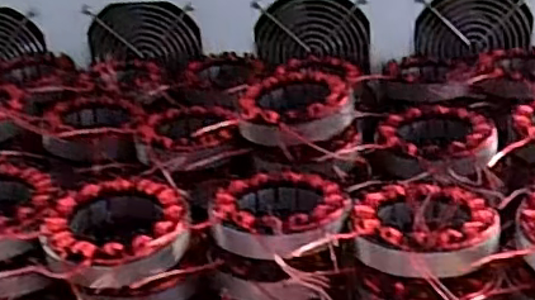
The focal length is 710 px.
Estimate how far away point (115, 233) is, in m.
0.424
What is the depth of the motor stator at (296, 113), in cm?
53.1
